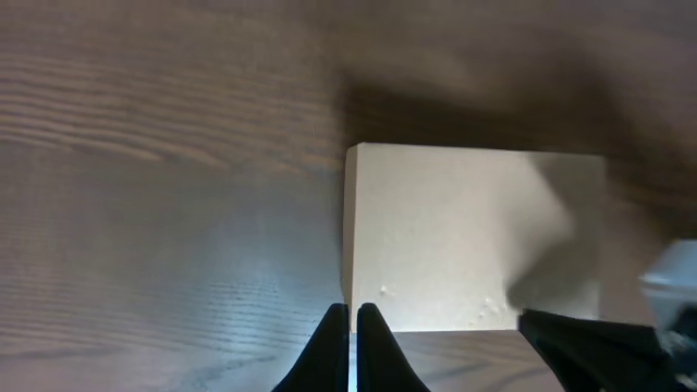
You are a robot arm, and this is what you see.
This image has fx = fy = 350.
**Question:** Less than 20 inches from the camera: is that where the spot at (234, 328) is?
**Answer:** Yes

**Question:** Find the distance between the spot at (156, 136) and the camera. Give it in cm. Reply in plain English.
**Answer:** The estimated depth of the spot at (156, 136) from the camera is 32.6 centimeters.

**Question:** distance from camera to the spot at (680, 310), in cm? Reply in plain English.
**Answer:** The spot at (680, 310) sits 13.6 centimeters from the camera.

